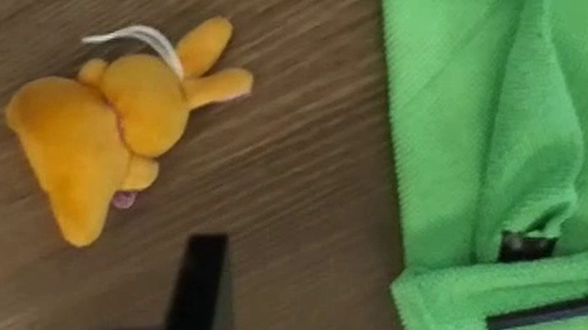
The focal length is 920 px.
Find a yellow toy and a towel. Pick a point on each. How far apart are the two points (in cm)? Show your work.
Yellow toy: pixel (97, 125), depth ≈ 32.7 cm
Towel: pixel (516, 87), depth ≈ 33.0 cm
Gap across the image ≈ 15.0 cm
Depth gap = 33.0 - 32.7 = 0.3 cm
Straight-line distance = √(gap across the image² + depth gap²) = √(15.0² + 0.3²) = 15.0 cm
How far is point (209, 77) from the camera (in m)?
0.336
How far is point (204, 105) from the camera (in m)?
0.346
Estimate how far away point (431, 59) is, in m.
0.332
